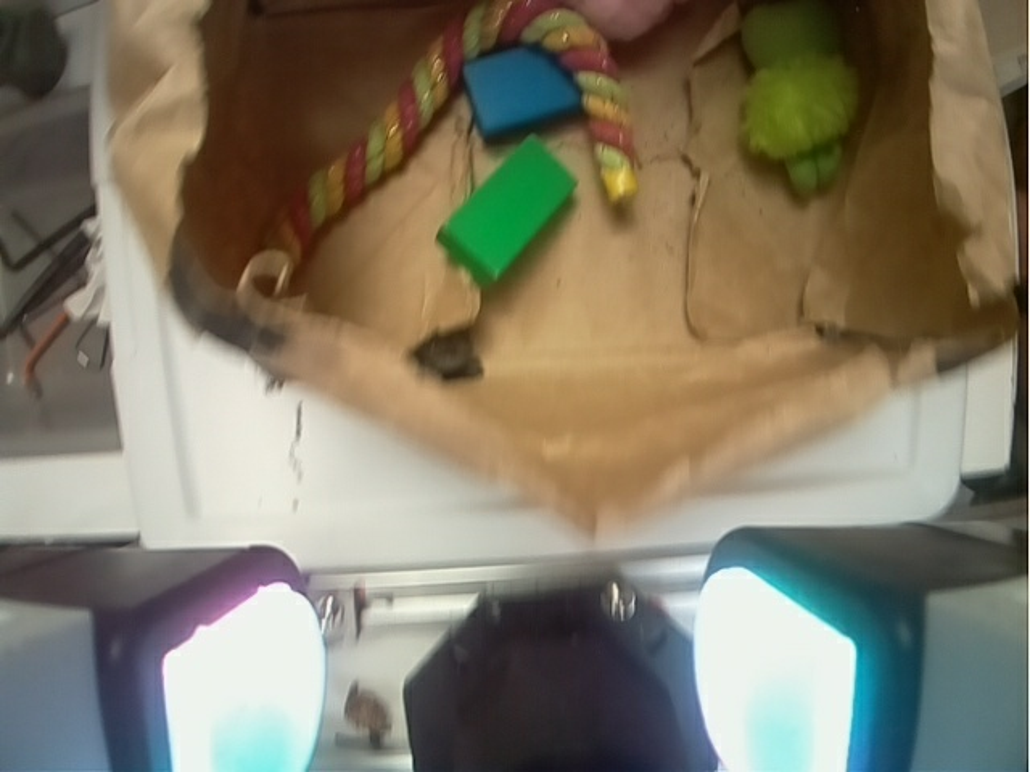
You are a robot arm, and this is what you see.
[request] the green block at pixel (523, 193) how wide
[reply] 1.2 inches
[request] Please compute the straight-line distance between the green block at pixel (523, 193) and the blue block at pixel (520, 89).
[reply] 1.9 inches
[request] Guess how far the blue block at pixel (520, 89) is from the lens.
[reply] 9.1 inches
